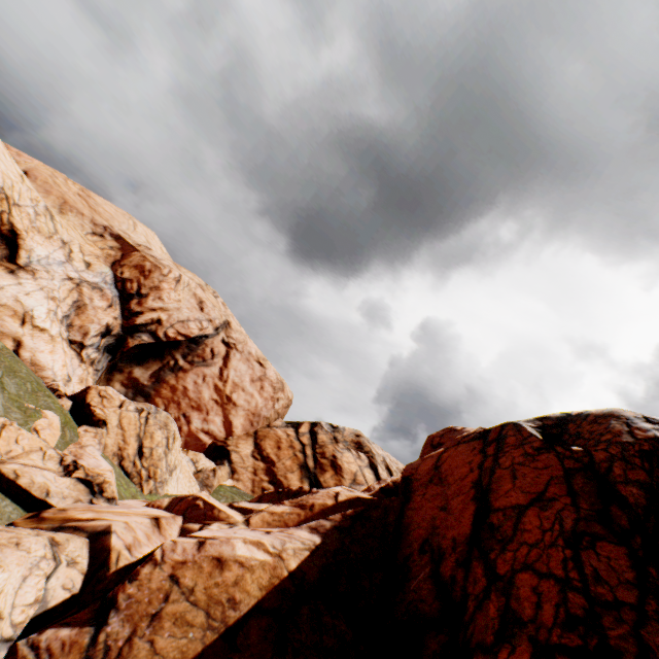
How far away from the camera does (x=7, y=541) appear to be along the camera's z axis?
9586mm

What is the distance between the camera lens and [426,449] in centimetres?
2061

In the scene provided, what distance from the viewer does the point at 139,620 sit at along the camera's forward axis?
28.8 ft

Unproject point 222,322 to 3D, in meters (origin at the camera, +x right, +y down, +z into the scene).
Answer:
(-13.50, -0.85, 41.75)

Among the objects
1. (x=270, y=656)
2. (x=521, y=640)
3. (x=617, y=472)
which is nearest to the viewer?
(x=521, y=640)

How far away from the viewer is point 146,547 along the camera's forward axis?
13336mm

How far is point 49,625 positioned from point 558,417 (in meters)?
20.4

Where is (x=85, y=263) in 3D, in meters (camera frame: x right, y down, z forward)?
(-23.18, -6.32, 31.36)

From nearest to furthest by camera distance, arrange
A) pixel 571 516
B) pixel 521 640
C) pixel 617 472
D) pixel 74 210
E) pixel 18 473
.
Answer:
pixel 521 640
pixel 571 516
pixel 617 472
pixel 18 473
pixel 74 210

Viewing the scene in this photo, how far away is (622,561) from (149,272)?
3905cm

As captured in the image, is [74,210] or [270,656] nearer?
[270,656]

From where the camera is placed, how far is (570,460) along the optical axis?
39.5 ft

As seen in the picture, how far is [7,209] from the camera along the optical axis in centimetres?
2439

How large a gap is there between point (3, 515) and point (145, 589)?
8.31 metres

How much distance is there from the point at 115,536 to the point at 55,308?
74.8 ft

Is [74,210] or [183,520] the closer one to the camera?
[183,520]

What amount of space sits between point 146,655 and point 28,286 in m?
27.8

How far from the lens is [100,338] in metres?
30.9

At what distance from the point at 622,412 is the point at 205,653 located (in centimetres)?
1717

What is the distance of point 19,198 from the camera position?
2527cm

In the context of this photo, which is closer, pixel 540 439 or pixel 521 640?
pixel 521 640

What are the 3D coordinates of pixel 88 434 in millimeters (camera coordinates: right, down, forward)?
(-15435, 6681, 21062)

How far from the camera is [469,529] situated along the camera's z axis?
1223 centimetres
